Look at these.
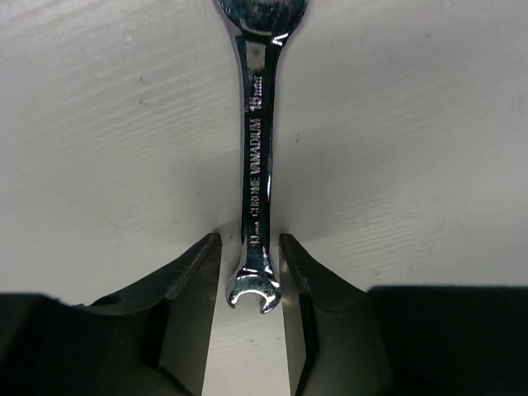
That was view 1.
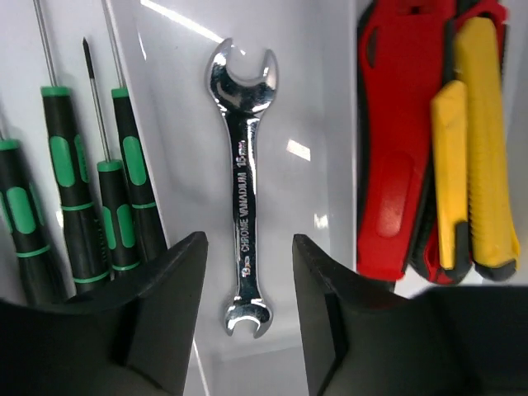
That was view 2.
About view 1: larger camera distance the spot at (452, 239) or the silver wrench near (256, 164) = spot at (452, 239)
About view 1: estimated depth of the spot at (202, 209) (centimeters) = 14.0
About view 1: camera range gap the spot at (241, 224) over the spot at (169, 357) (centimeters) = 7.1
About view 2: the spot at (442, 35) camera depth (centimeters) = 12.1
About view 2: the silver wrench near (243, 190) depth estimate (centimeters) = 15.4
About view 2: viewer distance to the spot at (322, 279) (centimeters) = 9.0
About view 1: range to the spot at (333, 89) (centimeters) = 11.8
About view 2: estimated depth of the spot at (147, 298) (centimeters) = 7.4
